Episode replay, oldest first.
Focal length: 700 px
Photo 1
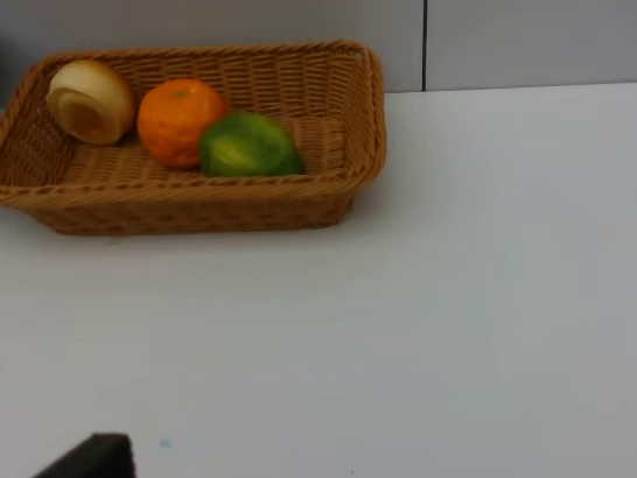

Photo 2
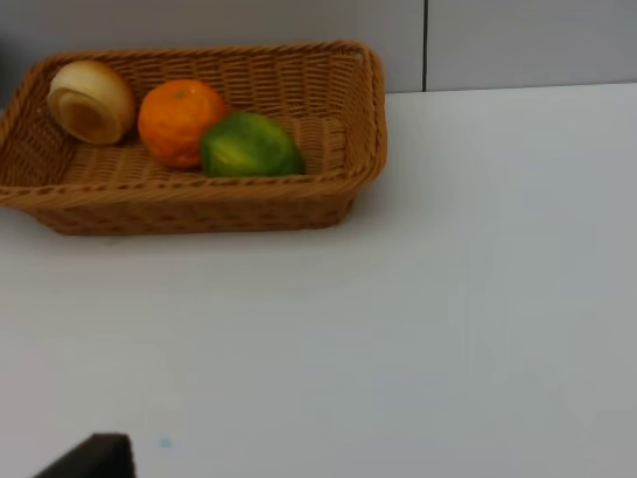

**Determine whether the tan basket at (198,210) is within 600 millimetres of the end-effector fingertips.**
yep

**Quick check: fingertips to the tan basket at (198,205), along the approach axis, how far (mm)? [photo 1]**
385 millimetres

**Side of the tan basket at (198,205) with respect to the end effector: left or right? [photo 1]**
left

